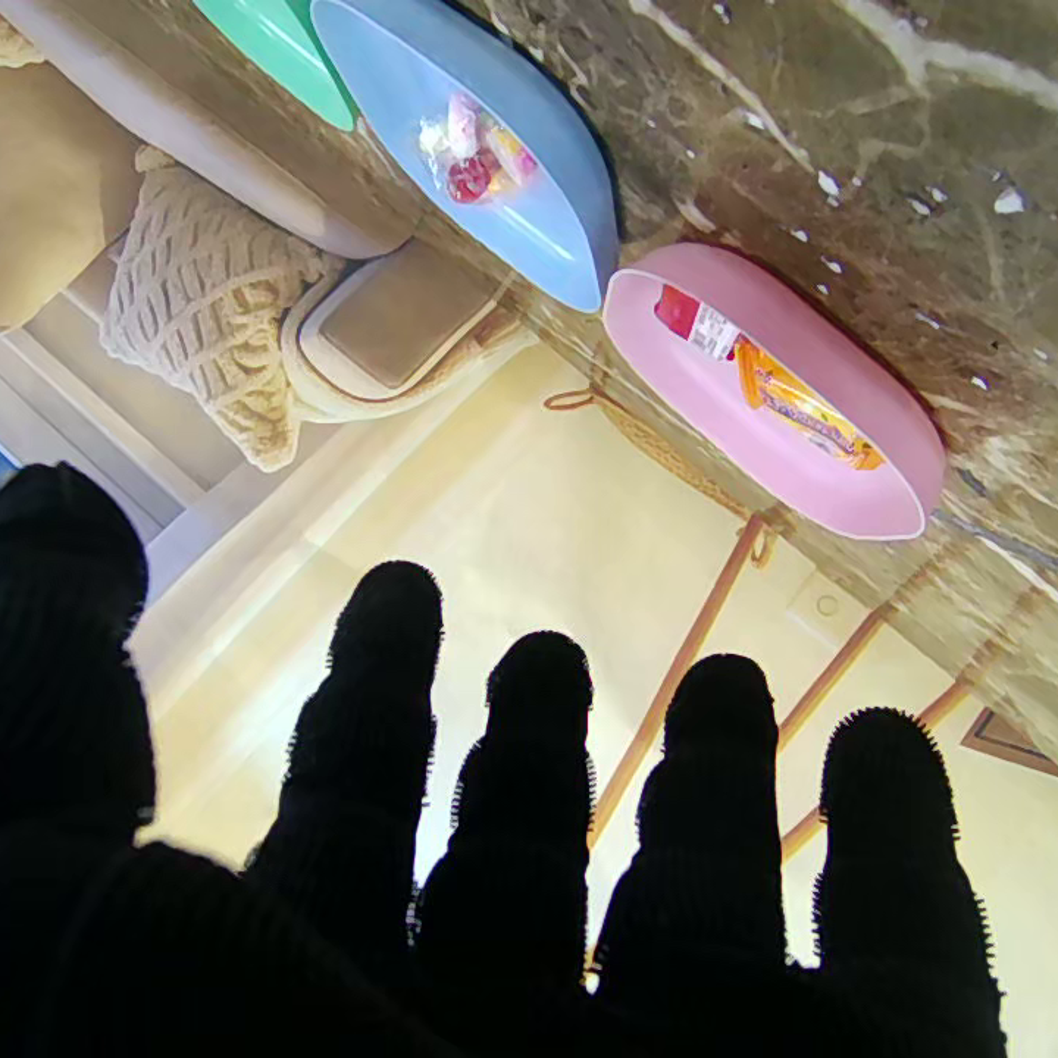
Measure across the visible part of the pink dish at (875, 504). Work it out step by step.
True span ≈ 12.3 cm
Opposite edges: (637, 263), (928, 520)
Span in the image = √((928 - 637)² + (520 - 263)²) = 388 px
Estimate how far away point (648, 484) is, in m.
0.615
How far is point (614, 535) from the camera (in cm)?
60.9
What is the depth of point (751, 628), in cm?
57.5
